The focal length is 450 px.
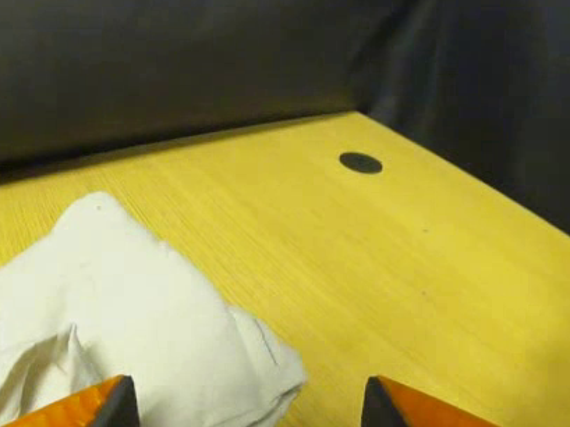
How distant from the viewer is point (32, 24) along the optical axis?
286 mm

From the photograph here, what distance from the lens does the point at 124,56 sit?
1.187ft

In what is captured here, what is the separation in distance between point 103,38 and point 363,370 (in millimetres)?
358

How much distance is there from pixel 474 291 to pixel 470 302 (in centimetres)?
1.6

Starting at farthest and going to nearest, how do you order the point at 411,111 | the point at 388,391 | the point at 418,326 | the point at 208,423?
the point at 411,111
the point at 418,326
the point at 208,423
the point at 388,391

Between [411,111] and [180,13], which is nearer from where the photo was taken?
[180,13]

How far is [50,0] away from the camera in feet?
0.924

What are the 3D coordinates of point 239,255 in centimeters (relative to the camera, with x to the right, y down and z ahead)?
(-3.5, 3.7, 33.9)

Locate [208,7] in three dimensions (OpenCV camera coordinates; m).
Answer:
(-0.070, -0.223, 0.379)

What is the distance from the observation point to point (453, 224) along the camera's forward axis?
1.311 ft

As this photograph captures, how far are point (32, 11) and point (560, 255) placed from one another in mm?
534

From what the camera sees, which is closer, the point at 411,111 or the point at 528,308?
the point at 528,308

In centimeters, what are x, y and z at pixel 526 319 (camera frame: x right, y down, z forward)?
(18.8, 9.3, 30.2)

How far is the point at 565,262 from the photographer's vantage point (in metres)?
0.371

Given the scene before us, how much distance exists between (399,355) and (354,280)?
7.8 centimetres

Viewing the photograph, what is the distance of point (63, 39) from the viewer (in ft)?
1.025

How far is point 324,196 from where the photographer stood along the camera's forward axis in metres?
0.419

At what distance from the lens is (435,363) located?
0.261 meters

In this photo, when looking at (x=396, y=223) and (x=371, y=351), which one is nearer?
(x=371, y=351)

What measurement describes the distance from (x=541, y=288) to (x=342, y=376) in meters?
0.208

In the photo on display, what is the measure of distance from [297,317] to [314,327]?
0.014m

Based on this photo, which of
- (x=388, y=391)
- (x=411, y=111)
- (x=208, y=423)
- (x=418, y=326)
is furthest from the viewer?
(x=411, y=111)

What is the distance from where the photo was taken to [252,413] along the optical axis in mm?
217
